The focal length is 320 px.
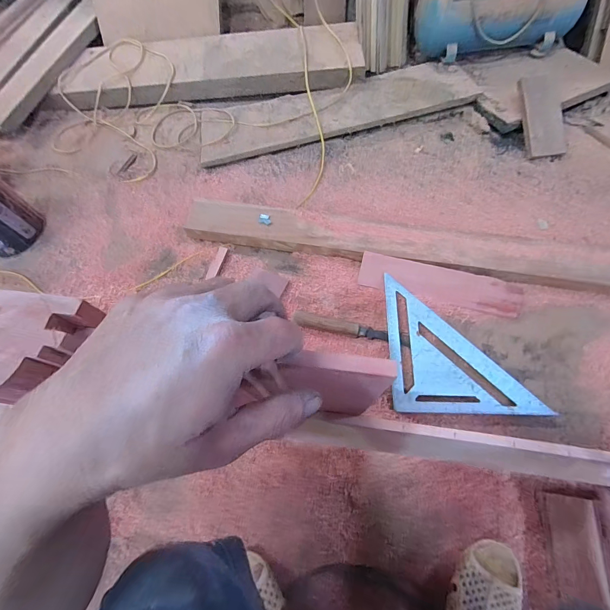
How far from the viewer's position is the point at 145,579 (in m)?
0.261

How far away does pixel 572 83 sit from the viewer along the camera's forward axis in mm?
916

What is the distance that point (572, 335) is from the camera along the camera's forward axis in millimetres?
681

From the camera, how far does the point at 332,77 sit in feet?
3.289

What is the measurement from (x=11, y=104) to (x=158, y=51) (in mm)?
494

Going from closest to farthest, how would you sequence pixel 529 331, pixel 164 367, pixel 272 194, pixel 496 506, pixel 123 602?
1. pixel 164 367
2. pixel 123 602
3. pixel 496 506
4. pixel 529 331
5. pixel 272 194

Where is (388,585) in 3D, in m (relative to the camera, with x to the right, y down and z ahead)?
(0.138, 0.465, 0.530)

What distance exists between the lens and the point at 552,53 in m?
1.034

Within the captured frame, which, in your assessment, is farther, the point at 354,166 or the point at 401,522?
the point at 354,166

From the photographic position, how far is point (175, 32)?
1.181 m

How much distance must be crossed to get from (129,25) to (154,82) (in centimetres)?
37.9

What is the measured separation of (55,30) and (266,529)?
1.744 m

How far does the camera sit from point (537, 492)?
56.5 cm

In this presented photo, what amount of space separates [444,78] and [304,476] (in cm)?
118.9

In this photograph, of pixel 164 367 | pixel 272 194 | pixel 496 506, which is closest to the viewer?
pixel 164 367

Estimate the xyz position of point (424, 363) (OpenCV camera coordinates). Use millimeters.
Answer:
(244, 120, 652)

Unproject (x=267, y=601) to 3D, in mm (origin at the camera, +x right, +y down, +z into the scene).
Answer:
(-57, 455, 491)

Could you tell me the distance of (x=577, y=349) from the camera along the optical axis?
2.179 ft

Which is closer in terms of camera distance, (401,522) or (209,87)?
(401,522)

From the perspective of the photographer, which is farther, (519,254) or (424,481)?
(519,254)

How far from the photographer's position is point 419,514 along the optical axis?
57.0cm

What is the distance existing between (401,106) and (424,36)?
0.233 metres

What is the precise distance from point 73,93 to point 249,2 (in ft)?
2.468
